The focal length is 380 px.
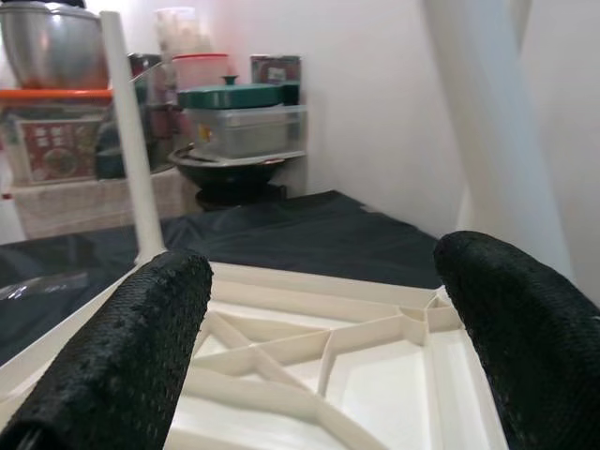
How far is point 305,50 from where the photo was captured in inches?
32.69

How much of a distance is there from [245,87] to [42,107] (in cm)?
47.1

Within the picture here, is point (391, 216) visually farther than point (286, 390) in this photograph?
Yes

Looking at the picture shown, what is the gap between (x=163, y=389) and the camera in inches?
2.78

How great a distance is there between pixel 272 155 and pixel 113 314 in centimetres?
82.9

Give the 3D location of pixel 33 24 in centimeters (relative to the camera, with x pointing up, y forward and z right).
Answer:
(43.6, 84.4, -60.1)

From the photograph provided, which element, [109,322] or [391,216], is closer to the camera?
[109,322]

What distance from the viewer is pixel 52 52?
85.8 cm

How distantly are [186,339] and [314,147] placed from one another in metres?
0.823

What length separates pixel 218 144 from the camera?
0.852 meters

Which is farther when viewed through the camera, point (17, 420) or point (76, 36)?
point (76, 36)

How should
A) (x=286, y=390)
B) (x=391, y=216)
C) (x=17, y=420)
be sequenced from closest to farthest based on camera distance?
(x=17, y=420) < (x=286, y=390) < (x=391, y=216)

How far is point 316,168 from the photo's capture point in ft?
2.940

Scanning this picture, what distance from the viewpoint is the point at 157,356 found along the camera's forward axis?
7.0 centimetres

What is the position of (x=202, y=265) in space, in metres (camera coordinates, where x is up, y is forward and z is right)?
(-0.011, 0.097, -0.026)

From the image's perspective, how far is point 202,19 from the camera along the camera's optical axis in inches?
42.36

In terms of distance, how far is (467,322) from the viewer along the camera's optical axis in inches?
3.50

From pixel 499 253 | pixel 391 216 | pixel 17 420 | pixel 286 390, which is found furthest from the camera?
pixel 391 216

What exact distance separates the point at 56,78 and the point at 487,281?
1047 mm

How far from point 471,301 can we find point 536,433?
0.094 feet

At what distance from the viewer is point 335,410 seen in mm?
256

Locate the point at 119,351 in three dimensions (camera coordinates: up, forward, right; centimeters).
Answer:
(-2.1, 6.1, -3.0)

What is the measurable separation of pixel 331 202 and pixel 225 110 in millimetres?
304
